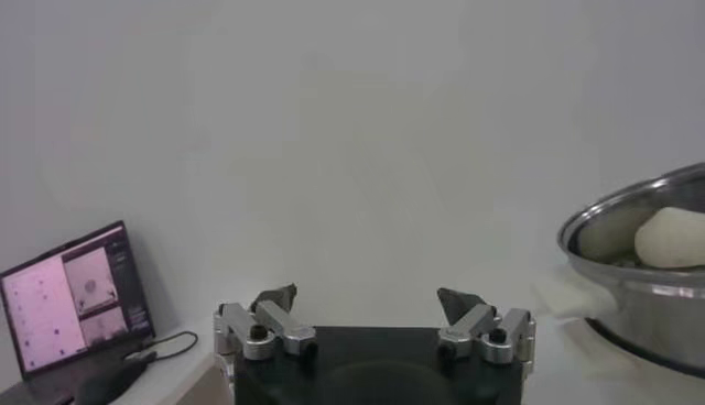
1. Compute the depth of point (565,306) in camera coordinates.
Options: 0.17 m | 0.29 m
0.29 m
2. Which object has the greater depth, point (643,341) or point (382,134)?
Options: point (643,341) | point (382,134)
point (382,134)
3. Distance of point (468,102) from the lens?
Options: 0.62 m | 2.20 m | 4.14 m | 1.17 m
0.62 m
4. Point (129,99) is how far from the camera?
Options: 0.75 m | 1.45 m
0.75 m
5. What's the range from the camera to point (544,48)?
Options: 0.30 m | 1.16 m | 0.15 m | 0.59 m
0.59 m
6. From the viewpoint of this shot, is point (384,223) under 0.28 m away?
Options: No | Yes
No
